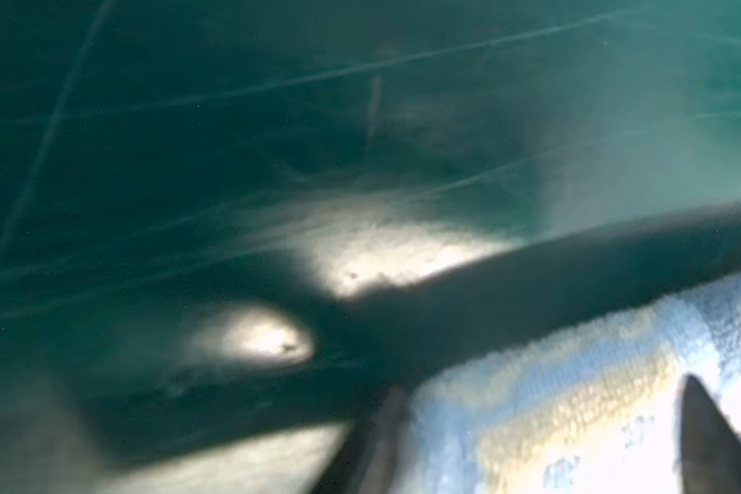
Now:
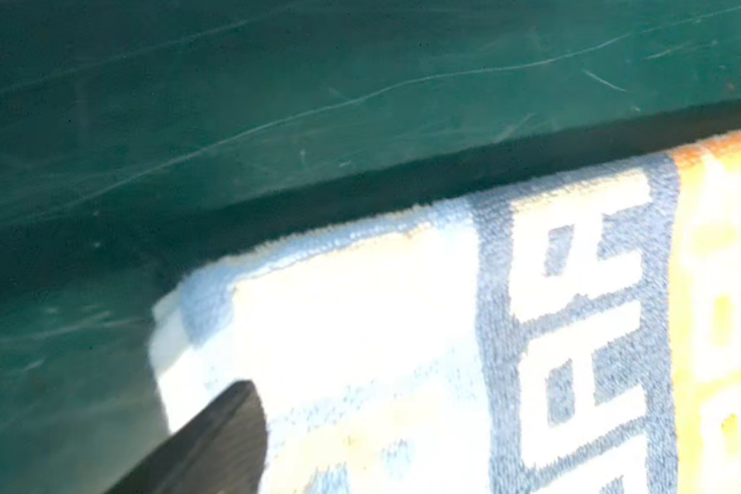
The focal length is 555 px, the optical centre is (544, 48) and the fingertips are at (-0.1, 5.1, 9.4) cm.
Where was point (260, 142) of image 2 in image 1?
[535, 172]
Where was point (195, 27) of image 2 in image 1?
[509, 28]
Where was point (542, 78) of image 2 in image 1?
out of view
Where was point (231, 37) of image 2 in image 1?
[539, 45]
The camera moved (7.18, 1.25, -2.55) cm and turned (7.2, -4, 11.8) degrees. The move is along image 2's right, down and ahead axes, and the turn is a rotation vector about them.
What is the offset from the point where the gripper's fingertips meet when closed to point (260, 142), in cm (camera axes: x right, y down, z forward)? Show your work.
In image 1: (535, 172)
Lens distortion: small
Without the rotation = (535, 172) rotated by (-7.2, 4, -11.8) degrees = (608, 243)
Disparity in x = 608 − 260 = 348 px
Pixels from centre = 608 − 544 = 64 px
Depth = (focal length × move right − pixels from centre × move ahead) ÷ disparity = (555 × 7.18 − 64 × (-2.55)) ÷ 348 = (3984.9 − (-163.2)) ÷ 348 = 4148.1 ÷ 348 = 11.9 cm
Right of the camera = (x − centre x) × depth ÷ focal length = (260 − 544) × 11.9 ÷ 555 = -6.1 cm
Down from the camera = (y − centre y) × depth ÷ focal length = (142 − 48) × 11.9 ÷ 555 = 2.0 cm
Offset = (right, down, depth) − fingertips = (-6.1, 2.0, 11.9) − (-0.1, 5.1, 9.4) = (-6.0, -3.1, 2.5) cm
Between the fingers? no
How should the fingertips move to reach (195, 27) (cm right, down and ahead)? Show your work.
In image 1: (509, 28)
Lens distortion: small
Without the rotation = (509, 28) rotated by (-7.2, 4, -11.8) degrees = (551, 101)
Disparity in x = 551 − 195 = 356 px
Pixels from centre = 551 − 544 = 7 px
Depth = (focal length × move right − pixels from centre × move ahead) ÷ disparity = (555 × 7.18 − 7 × (-2.55)) ÷ 356 = (3984.9 − (-17.85)) ÷ 356 = 4002.75 ÷ 356 = 11.2 cm
Right of the camera = (x − centre x) × depth ÷ focal length = (195 − 544) × 11.2 ÷ 555 = -7.0 cm
Down from the camera = (y − centre y) × depth ÷ focal length = (27 − 48) × 11.2 ÷ 555 = -0.4 cm
Offset = (right, down, depth) − fingertips = (-7.0, -0.4, 11.2) − (-0.1, 5.1, 9.4) = (-6.9, -5.5, 1.8) cm
Between the fingers? no
